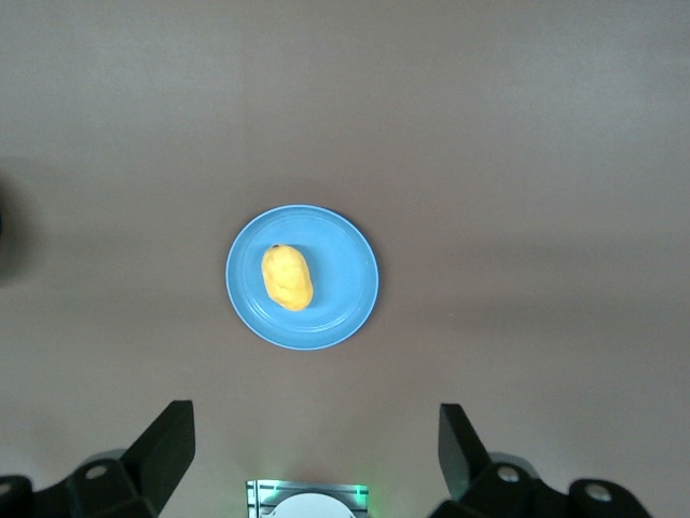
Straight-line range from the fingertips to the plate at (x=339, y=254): 38.6 centimetres.
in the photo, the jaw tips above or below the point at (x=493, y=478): Above.
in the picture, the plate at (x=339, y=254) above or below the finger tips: Above.
